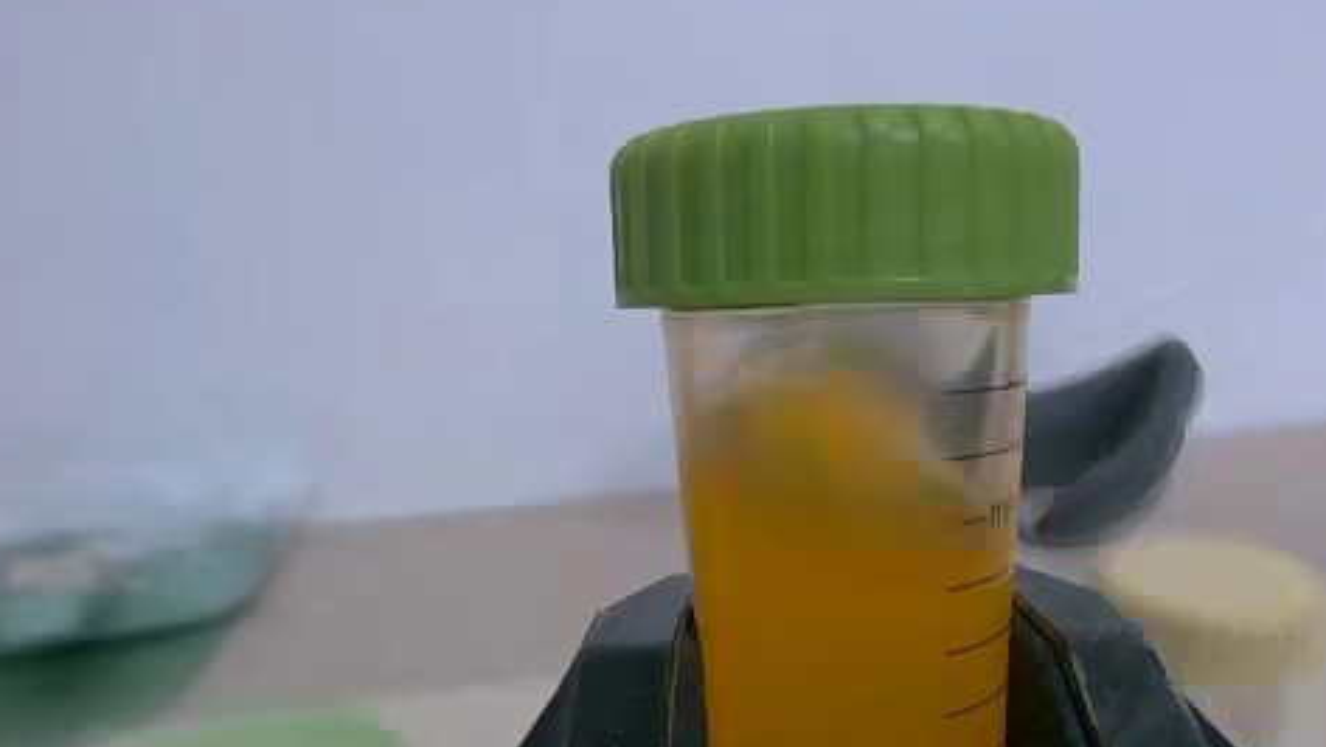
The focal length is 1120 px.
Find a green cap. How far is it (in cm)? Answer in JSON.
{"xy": [891, 203], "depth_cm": 6.7}
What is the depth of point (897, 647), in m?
0.076
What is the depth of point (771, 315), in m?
0.071
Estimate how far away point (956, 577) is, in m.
0.076
